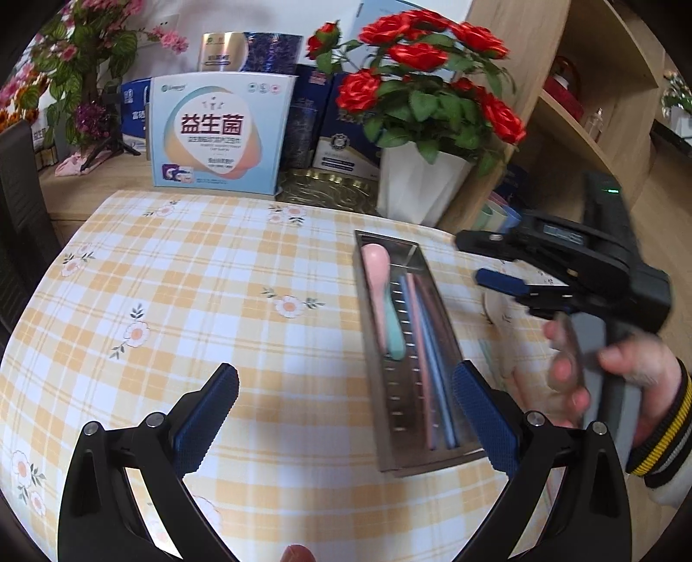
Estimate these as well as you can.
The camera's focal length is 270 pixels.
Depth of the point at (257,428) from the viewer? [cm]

18.5

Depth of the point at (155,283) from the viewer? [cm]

24.8

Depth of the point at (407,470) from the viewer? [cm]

15.2

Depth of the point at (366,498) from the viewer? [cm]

16.3

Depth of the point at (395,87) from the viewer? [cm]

26.2

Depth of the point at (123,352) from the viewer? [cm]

18.3

